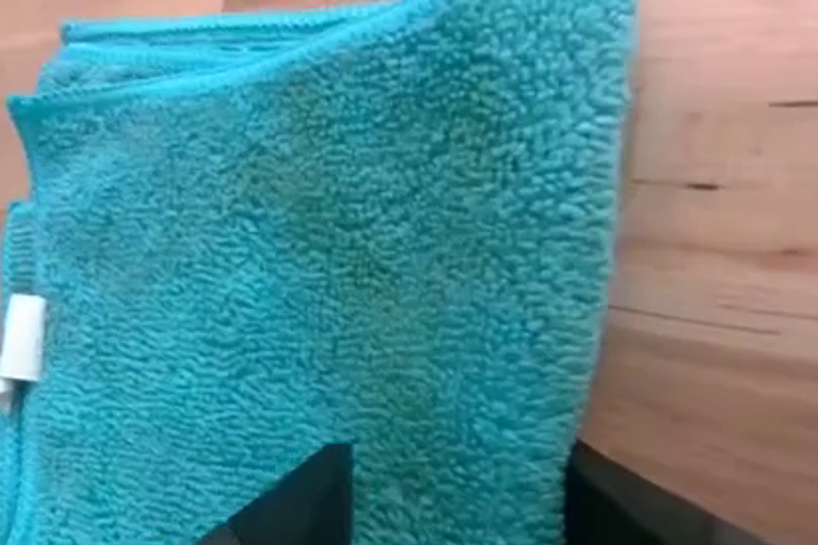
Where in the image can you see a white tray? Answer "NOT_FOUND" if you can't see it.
NOT_FOUND
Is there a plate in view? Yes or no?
No.
